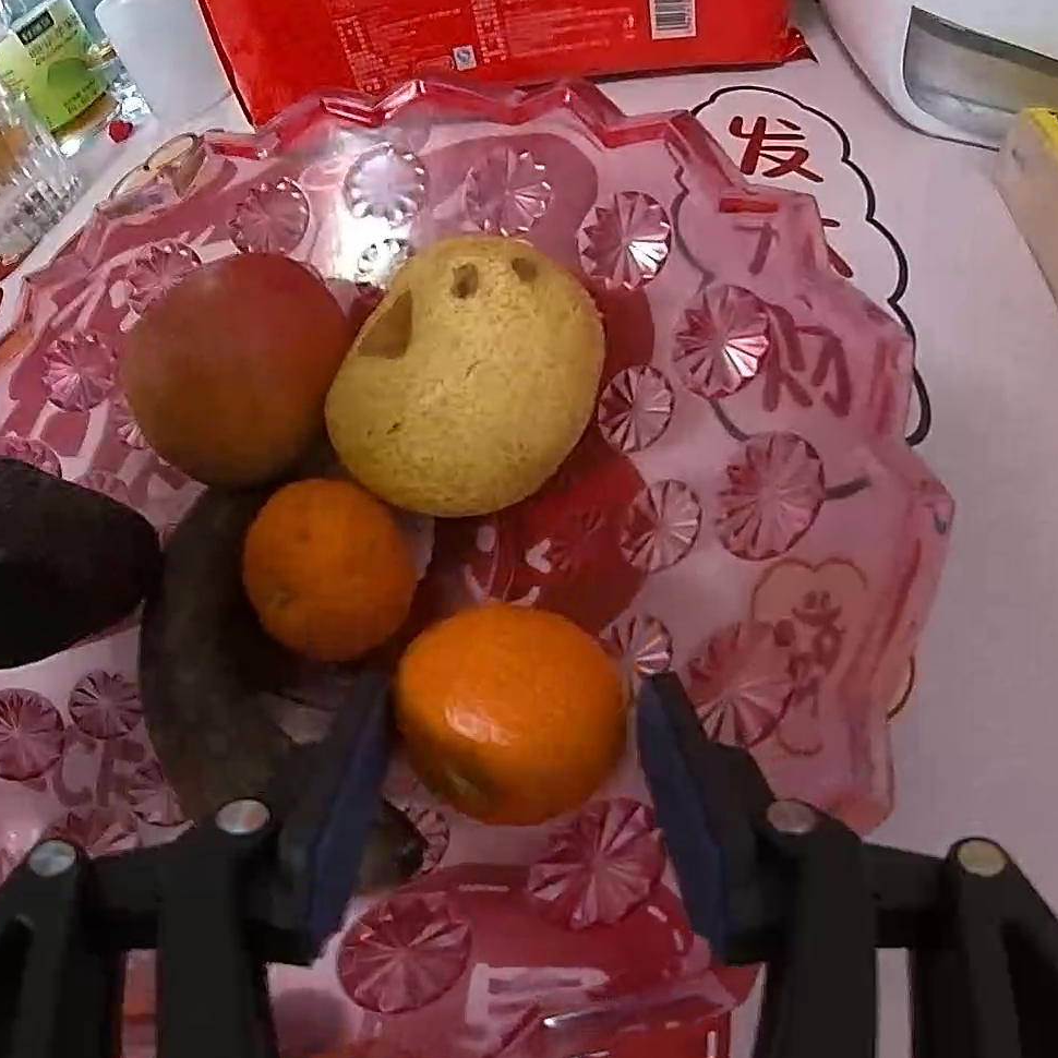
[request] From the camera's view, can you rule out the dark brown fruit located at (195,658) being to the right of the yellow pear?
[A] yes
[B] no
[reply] A
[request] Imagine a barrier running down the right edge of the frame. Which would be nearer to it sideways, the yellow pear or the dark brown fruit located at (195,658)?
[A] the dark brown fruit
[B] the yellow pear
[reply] B
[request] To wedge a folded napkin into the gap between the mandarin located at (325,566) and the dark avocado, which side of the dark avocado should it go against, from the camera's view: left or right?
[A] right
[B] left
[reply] A
